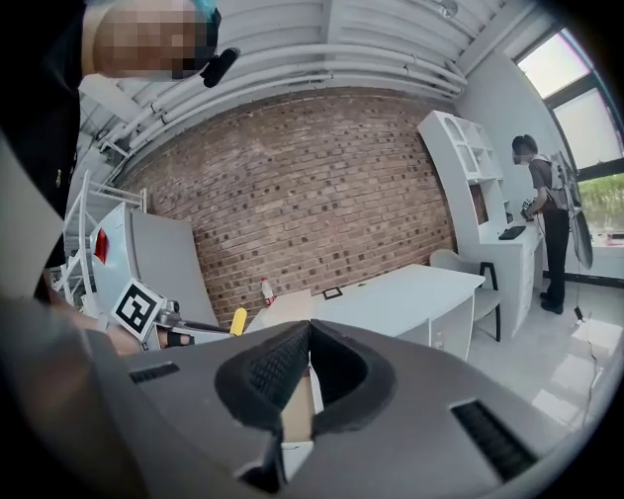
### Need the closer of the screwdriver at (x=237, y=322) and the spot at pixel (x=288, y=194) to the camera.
screwdriver at (x=237, y=322)

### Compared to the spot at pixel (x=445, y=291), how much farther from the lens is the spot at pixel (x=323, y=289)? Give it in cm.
50.1

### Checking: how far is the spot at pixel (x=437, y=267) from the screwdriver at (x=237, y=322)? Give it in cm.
133.3

